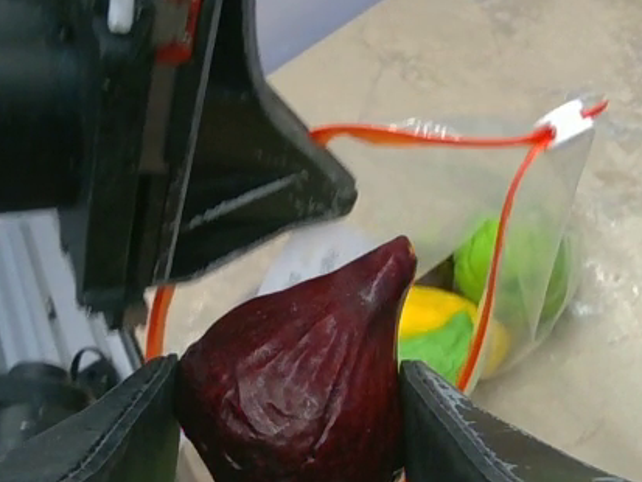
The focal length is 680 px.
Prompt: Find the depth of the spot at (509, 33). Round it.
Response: 0.53 meters.

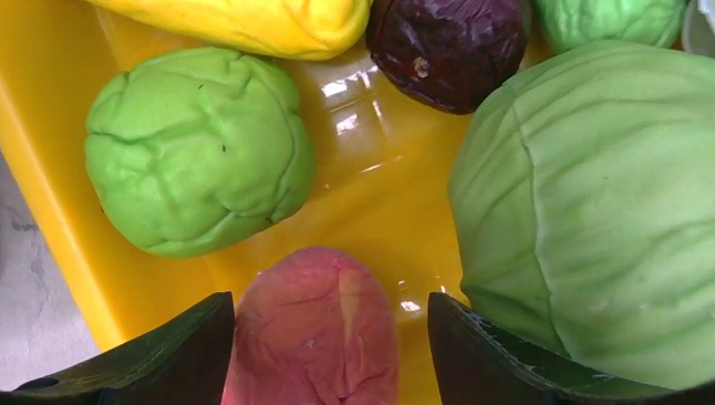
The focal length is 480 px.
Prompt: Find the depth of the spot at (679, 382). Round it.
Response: 0.09 meters.

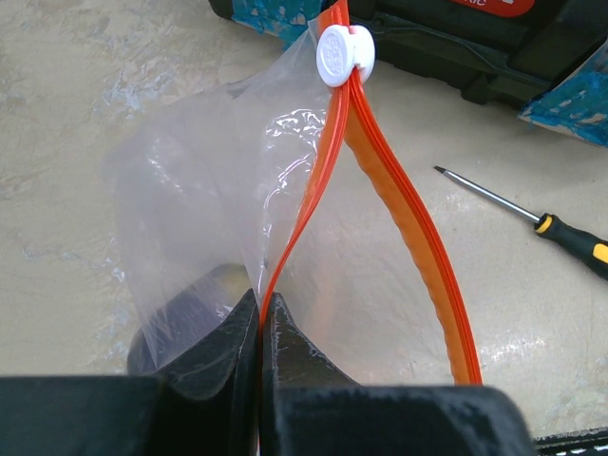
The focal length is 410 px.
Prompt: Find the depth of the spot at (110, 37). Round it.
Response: 0.37 meters.

